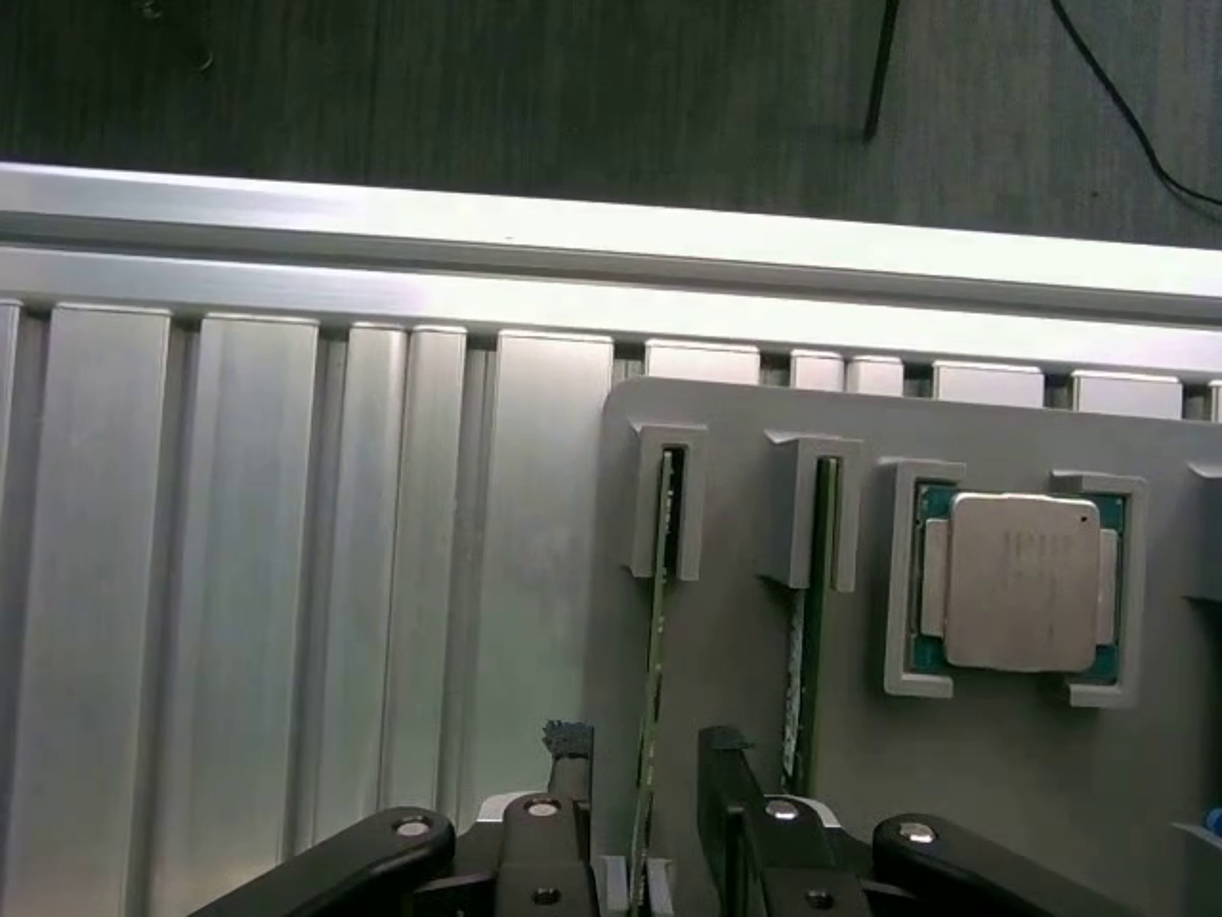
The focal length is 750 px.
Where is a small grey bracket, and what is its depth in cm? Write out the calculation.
Location: (795, 453)
Endpoints: (808, 588), (817, 437)
Size in pixels = sqrt((817 - 808)^2 + (588 - 437)^2) = 151 px
Real size: about 3.5 cm
Depth = focal length * real size / size in pixels = 750 * 3.5 / 151 = 17.4 cm
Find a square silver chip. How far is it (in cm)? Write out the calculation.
Location: (1024, 549)
Endpoints: (1018, 671), (1027, 496)
Size in pixels = sqrt((1027 - 1018)^2 + (671 - 496)^2) = 175 px
Real size: about 4.3 cm
Depth = focal length * real size / size in pixels = 750 * 4.3 / 175 = 18.4 cm
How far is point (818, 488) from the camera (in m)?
0.17
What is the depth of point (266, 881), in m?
0.08
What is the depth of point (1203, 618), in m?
0.20
